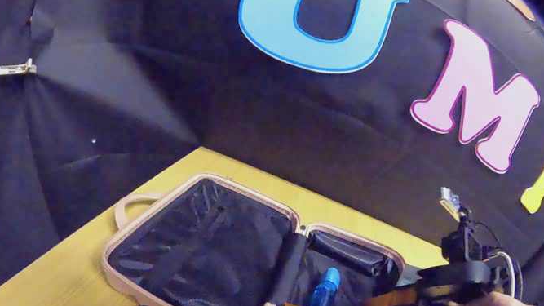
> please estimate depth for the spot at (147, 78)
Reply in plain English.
Roughly 60.7 centimeters from the viewpoint.
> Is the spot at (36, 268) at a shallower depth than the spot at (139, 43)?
Yep
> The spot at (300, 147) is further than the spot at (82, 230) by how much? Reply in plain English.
The spot at (300, 147) is 31.5 centimeters farther back.
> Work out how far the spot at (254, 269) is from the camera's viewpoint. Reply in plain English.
It's roughly 34.4 centimeters from the lens.
